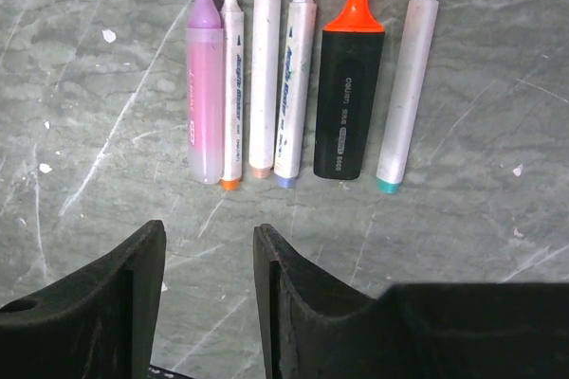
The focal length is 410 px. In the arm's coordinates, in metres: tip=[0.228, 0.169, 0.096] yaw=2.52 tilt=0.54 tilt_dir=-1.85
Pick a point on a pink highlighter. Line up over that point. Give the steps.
Pink highlighter: at (204, 27)
Where the gripper would land: (245, 162)
Error right in the image ≈ -0.018 m
Error up in the image ≈ 0.070 m
Image right, in the arm's axes = (cos(yaw), sin(yaw)) = (cos(2.52), sin(2.52)) = (-0.813, 0.582)
Image up, in the arm's axes = (-sin(yaw), cos(yaw)) = (-0.582, -0.813)
Move = error right × image right + error up × image up = -0.018 × (-0.813, 0.582) + 0.070 × (-0.582, -0.813) = (-0.026, -0.067) m
Goal = tip + move = (0.228, 0.169) + (-0.026, -0.067) = (0.202, 0.102) m
Distance to move = √((-0.026)² + (-0.067)²) = 0.072 m
Lined up already (within 0.02 m)? 0.072 ≥ 0.02, so no
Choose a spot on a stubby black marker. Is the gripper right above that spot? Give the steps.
Stubby black marker: at (352, 43)
Where the gripper would land: (245, 162)
Error right in the image ≈ 0.050 m
Error up in the image ≈ 0.063 m
Image right, in the arm's axes = (cos(yaw), sin(yaw)) = (cos(2.52), sin(2.52)) = (-0.813, 0.582)
Image up, in the arm's axes = (-sin(yaw), cos(yaw)) = (-0.582, -0.813)
Move = error right × image right + error up × image up = 0.050 × (-0.813, 0.582) + 0.063 × (-0.582, -0.813) = (-0.077, -0.022) m
Goal = tip + move = (0.228, 0.169) + (-0.077, -0.022) = (0.151, 0.147) m
Distance to move = √((-0.077)² + (-0.022)²) = 0.080 m
Lined up (within 0.02 m)? 0.080 ≥ 0.02, so no
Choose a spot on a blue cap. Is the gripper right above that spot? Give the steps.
Blue cap: at (389, 188)
Where the gripper would land: (245, 162)
Error right in the image ≈ 0.076 m
Error up in the image ≈ -0.008 m
Image right, in the arm's axes = (cos(yaw), sin(yaw)) = (cos(2.52), sin(2.52)) = (-0.813, 0.582)
Image up, in the arm's axes = (-sin(yaw), cos(yaw)) = (-0.582, -0.813)
Move = error right × image right + error up × image up = 0.076 × (-0.813, 0.582) + (-0.008) × (-0.582, -0.813) = (-0.057, 0.051) m
Goal = tip + move = (0.228, 0.169) + (-0.057, 0.051) = (0.171, 0.220) m
Distance to move = √((-0.057)² + 0.051²) = 0.076 m
Lined up (within 0.02 m)? 0.076 ≥ 0.02, so no
